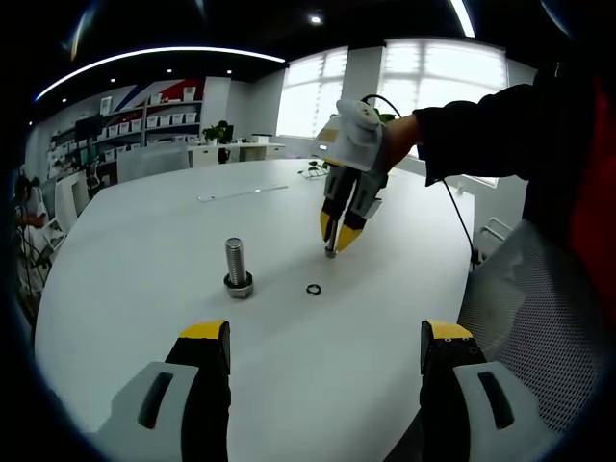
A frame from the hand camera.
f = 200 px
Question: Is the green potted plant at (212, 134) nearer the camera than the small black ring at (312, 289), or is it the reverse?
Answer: the small black ring

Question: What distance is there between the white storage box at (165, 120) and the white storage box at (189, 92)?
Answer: 951 millimeters

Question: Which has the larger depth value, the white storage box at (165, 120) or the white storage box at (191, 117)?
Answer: the white storage box at (191, 117)

